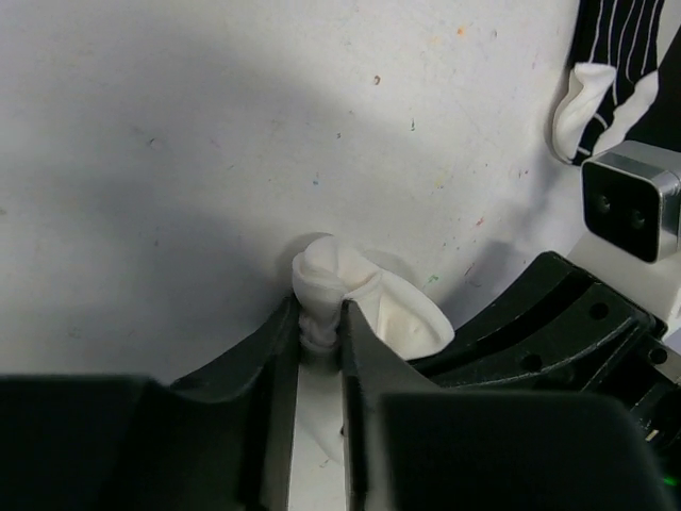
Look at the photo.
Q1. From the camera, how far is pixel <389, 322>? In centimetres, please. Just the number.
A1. 16.8

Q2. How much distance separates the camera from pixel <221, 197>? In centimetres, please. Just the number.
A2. 12.1

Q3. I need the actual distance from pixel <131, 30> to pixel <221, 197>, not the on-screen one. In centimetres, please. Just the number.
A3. 4.6

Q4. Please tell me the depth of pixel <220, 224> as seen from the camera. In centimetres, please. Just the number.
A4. 12.4

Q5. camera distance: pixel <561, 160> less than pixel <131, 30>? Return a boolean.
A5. false

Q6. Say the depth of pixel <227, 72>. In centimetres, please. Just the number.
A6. 10.9

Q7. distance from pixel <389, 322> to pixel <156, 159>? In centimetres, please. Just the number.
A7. 10.4

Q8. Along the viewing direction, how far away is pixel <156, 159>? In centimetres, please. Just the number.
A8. 10.6

